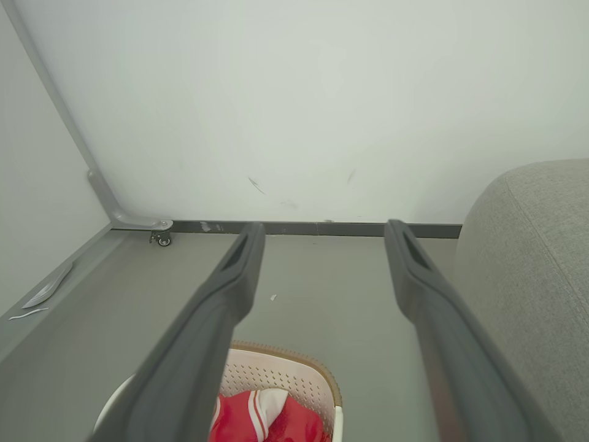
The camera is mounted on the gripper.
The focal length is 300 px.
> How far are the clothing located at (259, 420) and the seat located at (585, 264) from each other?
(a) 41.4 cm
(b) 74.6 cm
a
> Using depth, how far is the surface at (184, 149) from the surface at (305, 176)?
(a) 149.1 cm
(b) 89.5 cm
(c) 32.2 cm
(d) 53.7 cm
c
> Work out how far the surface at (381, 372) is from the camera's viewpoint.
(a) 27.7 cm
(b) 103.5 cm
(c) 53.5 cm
c
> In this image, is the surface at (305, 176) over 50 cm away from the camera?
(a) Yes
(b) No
a
